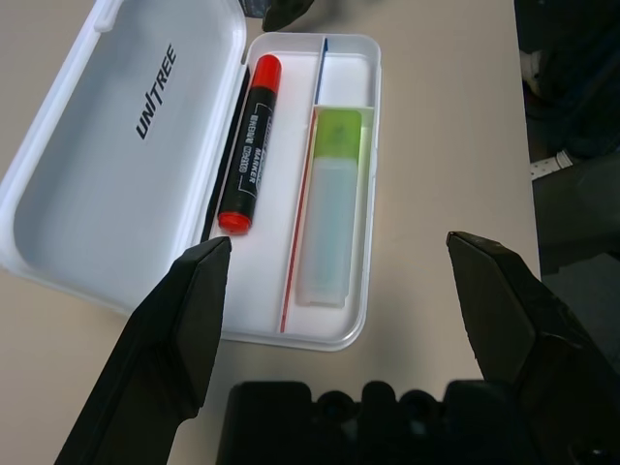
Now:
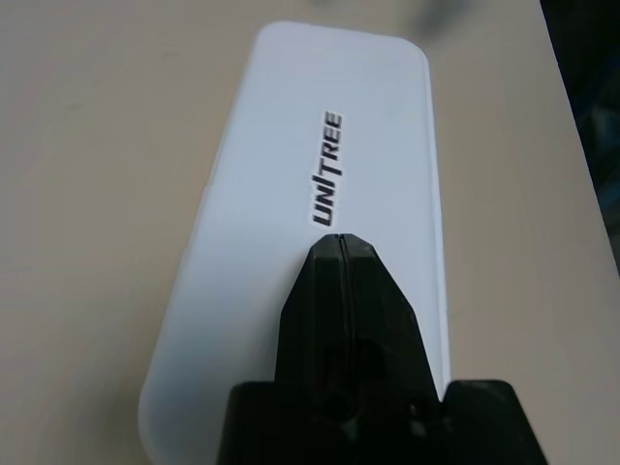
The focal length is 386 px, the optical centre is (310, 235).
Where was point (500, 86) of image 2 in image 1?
[451, 52]
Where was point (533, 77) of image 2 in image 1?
[483, 39]
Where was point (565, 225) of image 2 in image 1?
[488, 166]
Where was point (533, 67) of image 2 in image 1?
[484, 30]
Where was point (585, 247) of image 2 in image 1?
[502, 182]
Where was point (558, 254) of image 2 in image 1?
[479, 189]
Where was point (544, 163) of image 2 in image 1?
[480, 116]
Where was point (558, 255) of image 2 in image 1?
[478, 189]
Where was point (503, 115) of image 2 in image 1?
[450, 78]
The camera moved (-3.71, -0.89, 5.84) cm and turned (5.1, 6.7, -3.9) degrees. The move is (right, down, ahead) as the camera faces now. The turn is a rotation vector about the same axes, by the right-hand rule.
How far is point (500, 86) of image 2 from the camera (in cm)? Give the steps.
In image 1: (451, 52)
Lens distortion: small
Corrected for the turn = (451, 52) rotated by (-5.1, -6.7, 3.9) degrees = (408, 106)
Disparity in x = 408 - 500 = -92 px
Pixels from centre = 408 - 310 = 98 px
Depth = (focal length * move right - pixels from centre * move ahead) / disparity = (386 * (-3.71) - 98 * 5.84) / (-92) = (-1432.06 - 572.32) / (-92) = -2004.38 / (-92) = 21.8 cm
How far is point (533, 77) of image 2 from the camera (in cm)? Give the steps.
In image 1: (483, 39)
Lens distortion: small
Corrected for the turn = (483, 39) rotated by (-5.1, -6.7, 3.9) degrees = (437, 97)
Disparity in x = 437 - 533 = -96 px
Pixels from centre = 437 - 310 = 127 px
Depth = (focal length * move right - pixels from centre * move ahead) / disparity = (386 * (-3.71) - 127 * 5.84) / (-96) = (-1432.06 - 741.68) / (-96) = -2173.74 / (-96) = 22.6 cm
